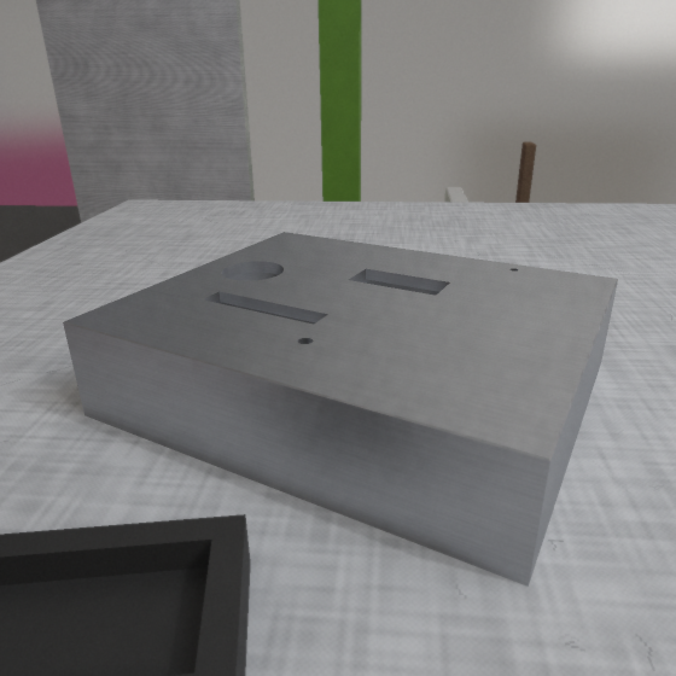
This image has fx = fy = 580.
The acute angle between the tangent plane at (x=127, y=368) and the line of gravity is 0 deg.
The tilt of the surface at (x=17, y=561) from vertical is 2 deg.
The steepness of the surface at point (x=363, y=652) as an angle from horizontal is 0 deg.
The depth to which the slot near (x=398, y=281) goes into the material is 0.006 m.
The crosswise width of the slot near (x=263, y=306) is 0.012 m.
